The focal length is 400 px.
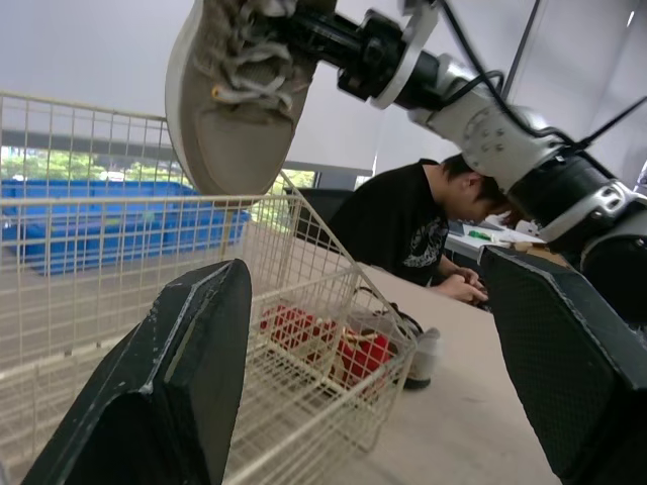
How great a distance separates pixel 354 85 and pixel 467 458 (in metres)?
0.31

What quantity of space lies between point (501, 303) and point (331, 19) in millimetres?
247

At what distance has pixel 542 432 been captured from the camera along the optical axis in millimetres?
73

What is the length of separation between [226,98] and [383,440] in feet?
0.95

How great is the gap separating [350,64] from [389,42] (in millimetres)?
30

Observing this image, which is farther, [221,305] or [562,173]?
[562,173]

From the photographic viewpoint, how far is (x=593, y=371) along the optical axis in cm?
6.0

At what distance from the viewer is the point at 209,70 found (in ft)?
0.82

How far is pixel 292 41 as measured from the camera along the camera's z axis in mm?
269

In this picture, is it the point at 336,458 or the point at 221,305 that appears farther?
the point at 336,458

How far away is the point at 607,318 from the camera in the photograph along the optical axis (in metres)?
0.06

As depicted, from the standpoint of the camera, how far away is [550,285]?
71 mm

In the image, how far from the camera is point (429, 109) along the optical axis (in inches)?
12.12

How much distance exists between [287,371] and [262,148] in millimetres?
219

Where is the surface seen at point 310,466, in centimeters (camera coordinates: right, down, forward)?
(-1.2, 16.3, 28.6)

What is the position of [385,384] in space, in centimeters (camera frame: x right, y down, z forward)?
(4.7, 11.6, 32.2)

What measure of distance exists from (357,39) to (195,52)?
0.360 ft

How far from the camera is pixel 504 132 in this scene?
0.937ft

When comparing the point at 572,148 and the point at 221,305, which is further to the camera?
the point at 572,148

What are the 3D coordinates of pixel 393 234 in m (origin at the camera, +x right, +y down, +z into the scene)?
(0.164, -0.014, 0.984)

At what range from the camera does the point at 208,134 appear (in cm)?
27.0
